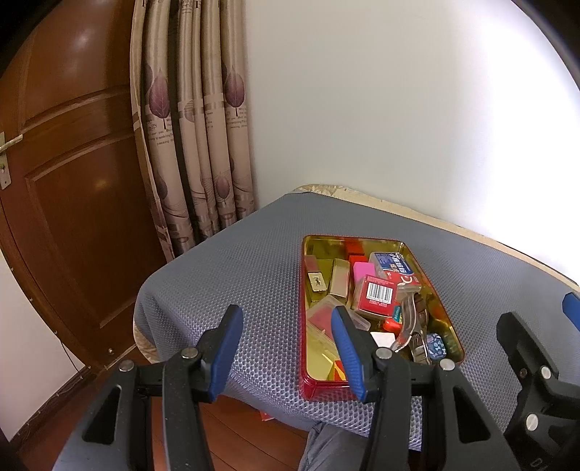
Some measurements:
The distance from the camera to the spot at x=358, y=350 is 8.0 cm.
The depth at the spot at x=418, y=386 is 6.1 cm.
The spot at x=380, y=159 has a depth from the camera of 58.6 cm.
